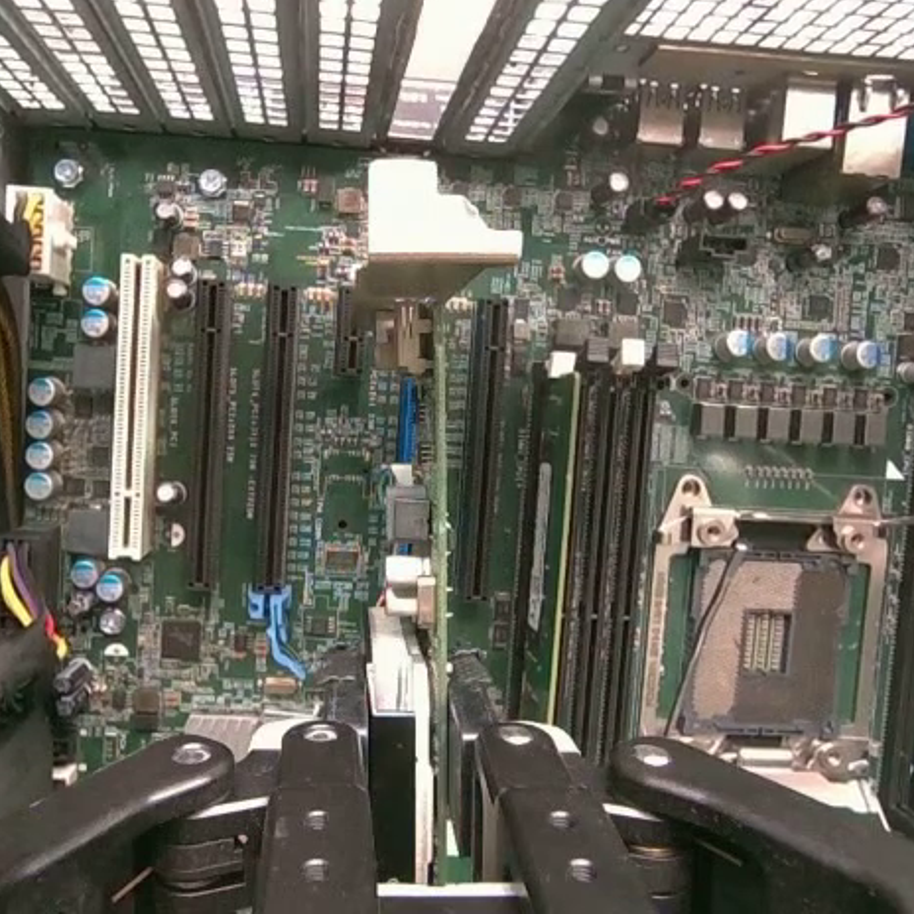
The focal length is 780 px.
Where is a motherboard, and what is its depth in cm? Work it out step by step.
Location: (682, 387)
Edges: (30, 451), (913, 457)
Apparent span = √((913 − 30)² + (457 − 451)²) = 883 px
Actual span ≈ 27.0 cm
Distance from the camera = focal length × actual span ÷ apparent span = 780 × 27.0 ÷ 883 = 23.9 cm
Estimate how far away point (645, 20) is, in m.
0.19
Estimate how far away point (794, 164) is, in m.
0.22
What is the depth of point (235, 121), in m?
0.21
